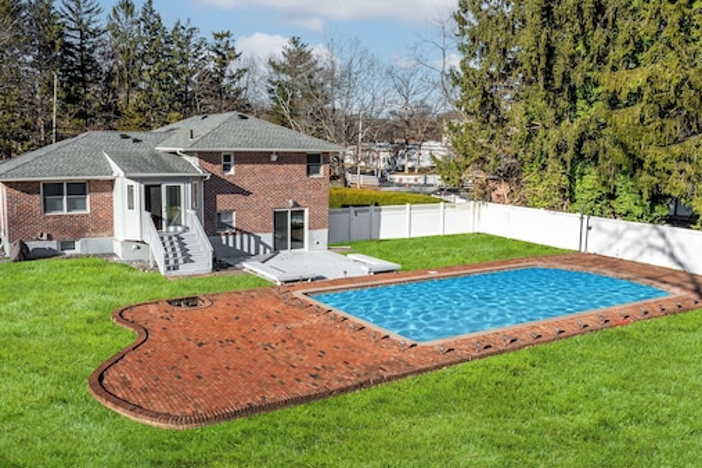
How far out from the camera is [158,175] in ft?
69.6

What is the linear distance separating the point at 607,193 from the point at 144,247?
19047mm

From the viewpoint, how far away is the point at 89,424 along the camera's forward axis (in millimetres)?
9382

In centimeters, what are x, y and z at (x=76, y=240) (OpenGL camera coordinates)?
(-1020, -23, -2259)

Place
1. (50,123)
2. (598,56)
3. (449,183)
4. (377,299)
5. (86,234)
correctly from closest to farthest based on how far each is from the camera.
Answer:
1. (377,299)
2. (86,234)
3. (598,56)
4. (449,183)
5. (50,123)

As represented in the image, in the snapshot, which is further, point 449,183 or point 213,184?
point 449,183

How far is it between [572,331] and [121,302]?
11632 mm

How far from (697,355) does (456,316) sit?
561 centimetres

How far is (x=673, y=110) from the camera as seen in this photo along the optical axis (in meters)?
23.2

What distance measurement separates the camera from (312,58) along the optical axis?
2506 inches

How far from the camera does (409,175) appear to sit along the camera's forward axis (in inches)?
2944

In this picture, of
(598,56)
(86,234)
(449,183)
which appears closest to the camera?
(86,234)

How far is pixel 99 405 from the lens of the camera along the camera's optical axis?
33.1ft

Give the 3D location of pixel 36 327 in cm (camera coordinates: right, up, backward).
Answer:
(-728, -217, -1402)

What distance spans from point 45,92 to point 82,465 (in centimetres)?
4944

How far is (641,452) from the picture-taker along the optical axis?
367 inches

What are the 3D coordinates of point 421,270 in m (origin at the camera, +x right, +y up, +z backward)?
(2.51, -1.32, -22.44)

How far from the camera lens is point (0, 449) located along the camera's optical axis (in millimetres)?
8478

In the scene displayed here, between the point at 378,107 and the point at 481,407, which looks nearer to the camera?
the point at 481,407

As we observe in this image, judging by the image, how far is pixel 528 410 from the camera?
10.6m

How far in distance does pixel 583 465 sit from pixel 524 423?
137cm

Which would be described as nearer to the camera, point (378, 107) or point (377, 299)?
point (377, 299)

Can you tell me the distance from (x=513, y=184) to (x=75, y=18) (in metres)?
43.2
